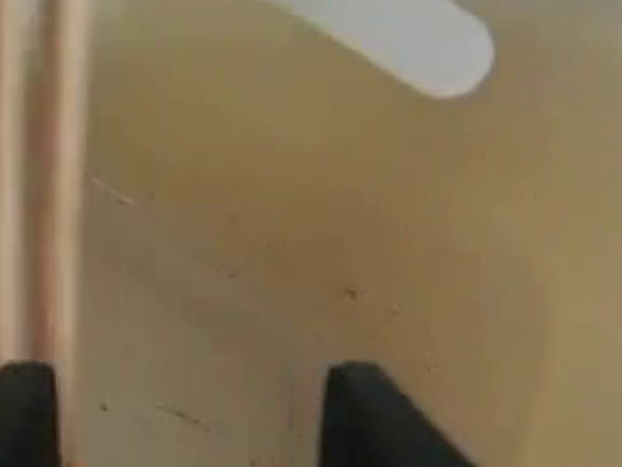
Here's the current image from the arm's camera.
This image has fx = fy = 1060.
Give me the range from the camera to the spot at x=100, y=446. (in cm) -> 28 cm
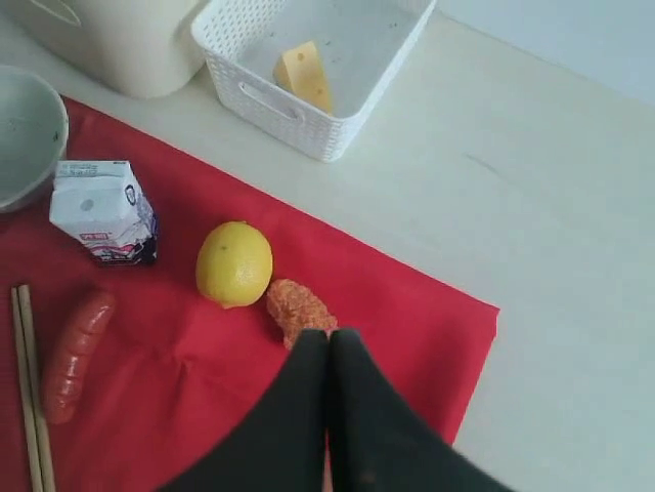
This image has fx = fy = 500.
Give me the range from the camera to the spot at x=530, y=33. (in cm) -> 49 cm
